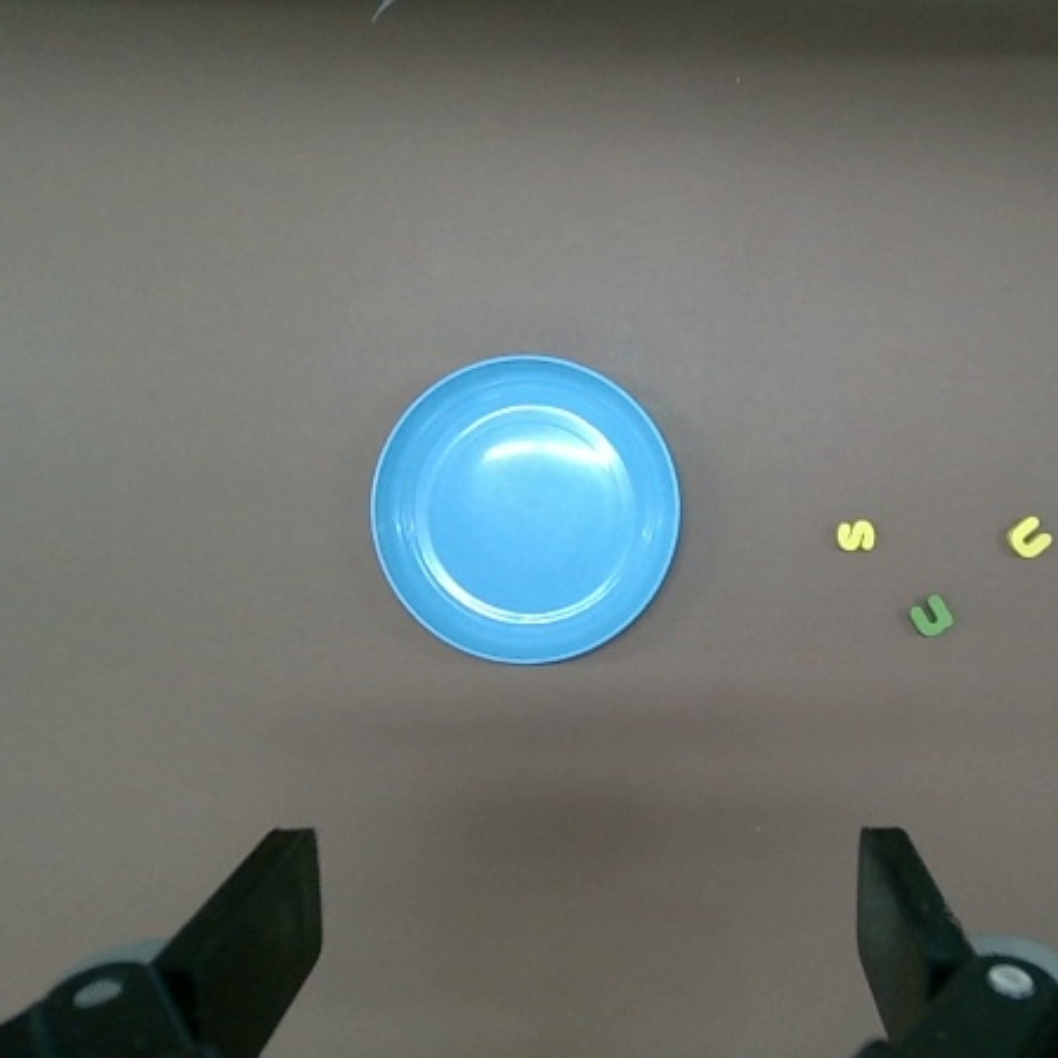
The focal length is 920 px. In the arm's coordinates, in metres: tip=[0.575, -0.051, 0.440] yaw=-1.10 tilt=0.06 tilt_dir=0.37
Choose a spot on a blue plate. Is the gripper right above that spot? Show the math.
Blue plate: at (525, 497)
Where the gripper would land: (631, 579)
Gap right in the image ≈ -0.069 m
Gap up in the image ≈ 0.056 m
Image right, in the arm's axes = (cos(yaw), sin(yaw)) = (cos(-1.10), sin(-1.10)) = (0.454, -0.891)
Image up, in the arm's axes = (-sin(yaw), cos(yaw)) = (0.891, 0.454)
Move = gap right · image right + gap up · image up = -0.069 · (0.454, -0.891) + 0.056 · (0.891, 0.454) = (0.019, 0.087) m
New position = tip + move = (0.575, -0.051) + (0.019, 0.087) = (0.594, 0.036) m
Length of the move = √(0.019² + 0.087²) = 0.089 m
Lined up (within 0.02 m)? 0.089 ≥ 0.02, so no
